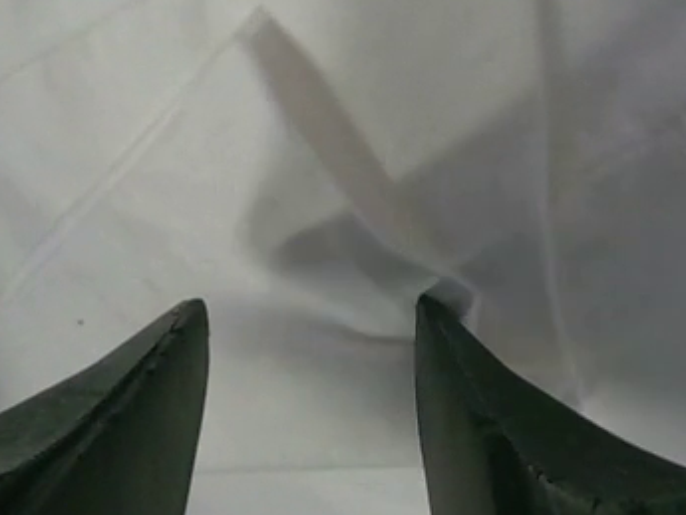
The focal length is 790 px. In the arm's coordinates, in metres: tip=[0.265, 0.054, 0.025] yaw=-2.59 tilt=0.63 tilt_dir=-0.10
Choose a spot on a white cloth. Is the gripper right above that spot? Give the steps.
White cloth: at (76, 40)
Spot straight below the gripper: (348, 285)
Offset right in the picture ≈ -0.066 m
Offset up in the picture ≈ 0.043 m
Picture right, in the arm's axes = (cos(yaw), sin(yaw)) = (cos(-2.59), sin(-2.59)) = (-0.852, -0.524)
Picture up, in the arm's axes = (-sin(yaw), cos(yaw)) = (0.524, -0.852)
Move = offset right × picture right + offset up × picture up = -0.066 × (-0.852, -0.524) + 0.043 × (0.524, -0.852) = (0.079, -0.002) m
New position = tip + move = (0.265, 0.054) + (0.079, -0.002) = (0.344, 0.052) m
Length of the move = √(0.079² + (-0.002)²) = 0.079 m
Lined up (within 0.02 m)? 0.079 ≥ 0.02, so no
